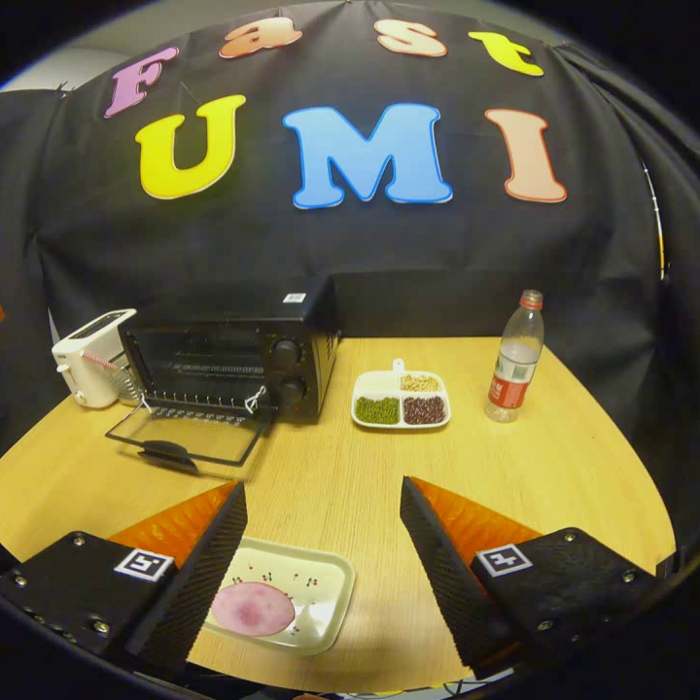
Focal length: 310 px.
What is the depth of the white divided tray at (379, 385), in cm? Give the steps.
Physical size ≈ 15.9 cm
Edge pixels: (352, 393), (446, 393)
Size in the image = 446 − 352 = 94 px
Depth = focal length × physical size / size in the image = 310 × 15.9 / 94 = 52.4 cm
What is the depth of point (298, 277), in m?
0.603
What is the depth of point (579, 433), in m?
0.345
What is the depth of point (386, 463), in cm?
37.8
